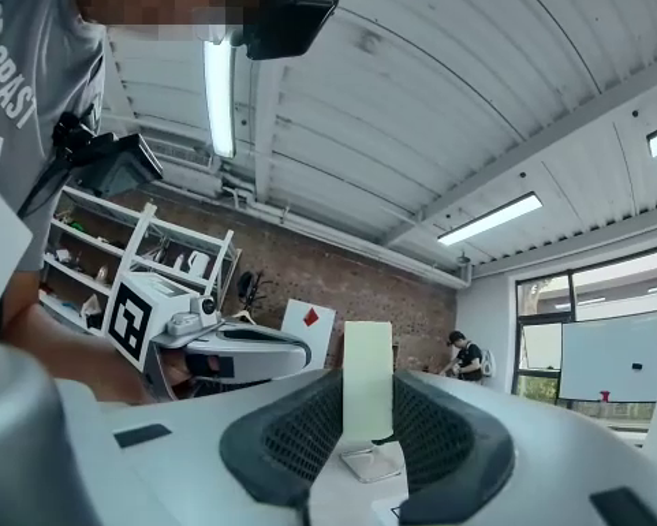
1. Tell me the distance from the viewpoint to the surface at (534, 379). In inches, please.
The depth is 75.1 inches.
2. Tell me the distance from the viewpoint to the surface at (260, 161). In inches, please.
The depth is 83.1 inches.
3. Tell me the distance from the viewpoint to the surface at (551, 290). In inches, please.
The depth is 80.6 inches.
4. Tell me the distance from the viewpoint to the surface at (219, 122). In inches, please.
The depth is 56.1 inches.
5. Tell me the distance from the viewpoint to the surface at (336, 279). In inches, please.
The depth is 120.5 inches.
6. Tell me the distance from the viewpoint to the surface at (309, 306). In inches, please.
The depth is 87.3 inches.
